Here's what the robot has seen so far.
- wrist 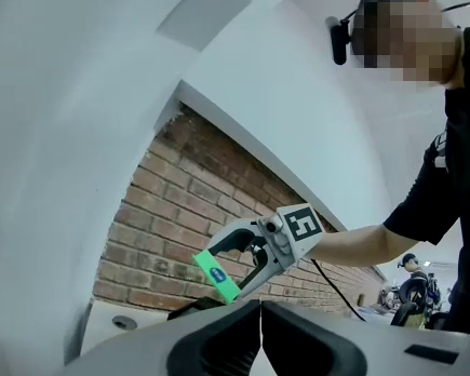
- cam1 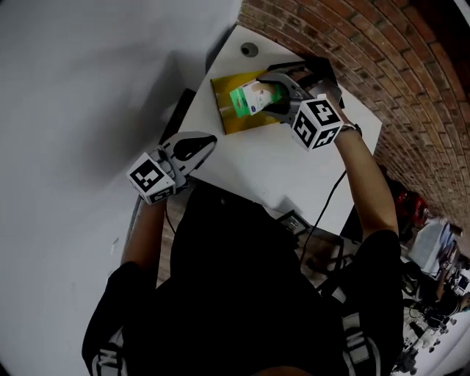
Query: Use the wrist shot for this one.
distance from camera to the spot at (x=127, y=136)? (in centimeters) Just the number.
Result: 33.2
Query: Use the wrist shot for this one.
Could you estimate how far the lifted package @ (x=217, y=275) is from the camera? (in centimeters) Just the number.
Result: 17.1
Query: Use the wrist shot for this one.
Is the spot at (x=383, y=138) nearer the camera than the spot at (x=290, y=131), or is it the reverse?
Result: spot at (x=290, y=131)
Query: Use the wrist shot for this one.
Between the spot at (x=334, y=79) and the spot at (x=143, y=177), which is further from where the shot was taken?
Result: spot at (x=334, y=79)
